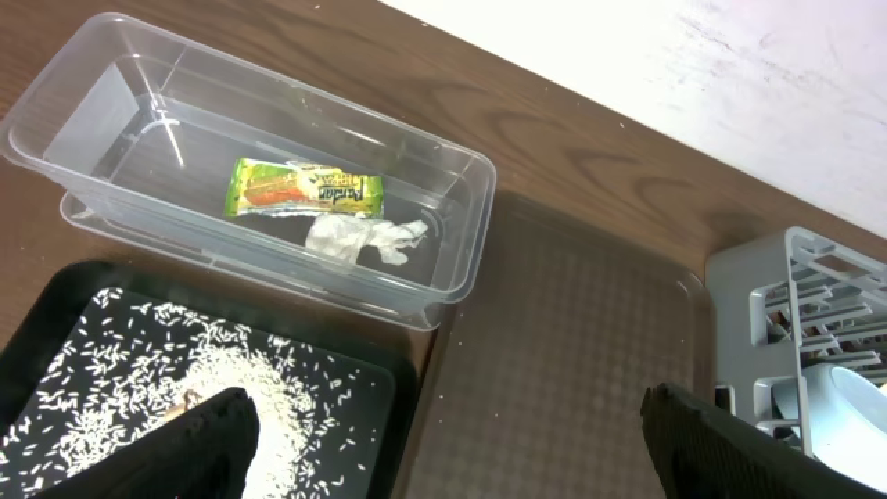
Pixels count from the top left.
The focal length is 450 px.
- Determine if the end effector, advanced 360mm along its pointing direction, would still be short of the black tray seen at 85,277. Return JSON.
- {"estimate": false}
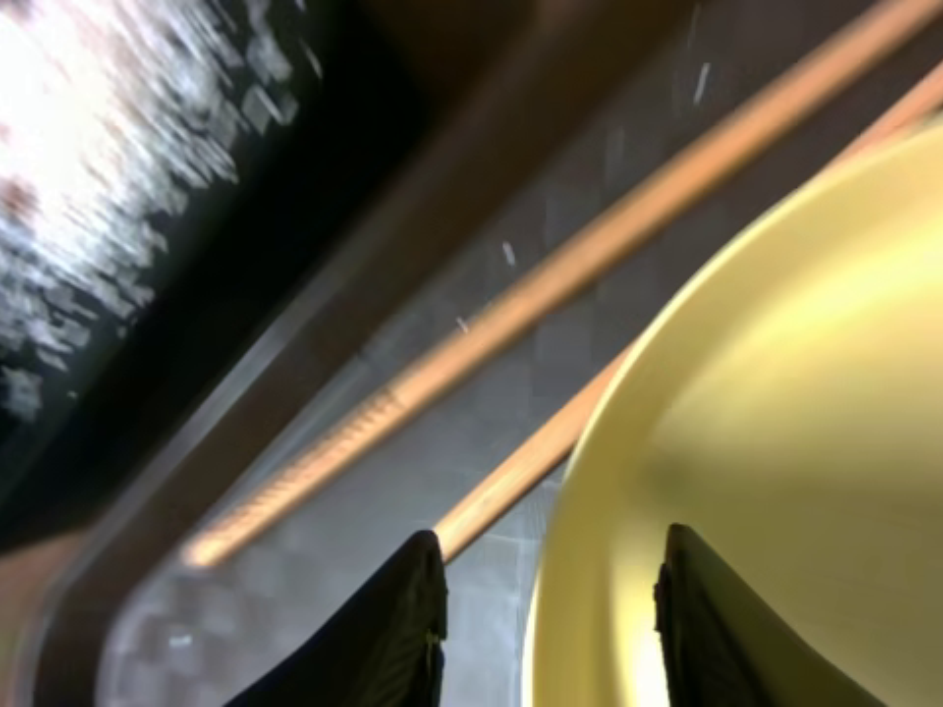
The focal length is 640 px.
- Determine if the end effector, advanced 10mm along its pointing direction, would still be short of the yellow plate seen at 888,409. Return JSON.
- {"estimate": true}
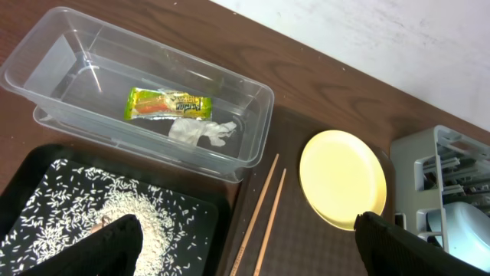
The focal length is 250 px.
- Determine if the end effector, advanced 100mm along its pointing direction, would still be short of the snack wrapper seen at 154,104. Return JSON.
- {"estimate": true}
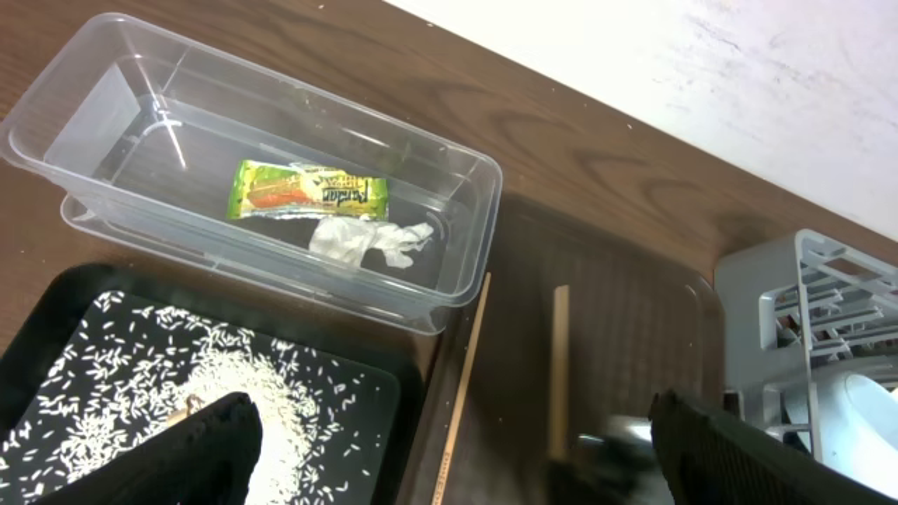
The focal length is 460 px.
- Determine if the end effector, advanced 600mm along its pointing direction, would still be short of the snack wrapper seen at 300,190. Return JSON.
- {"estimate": false}
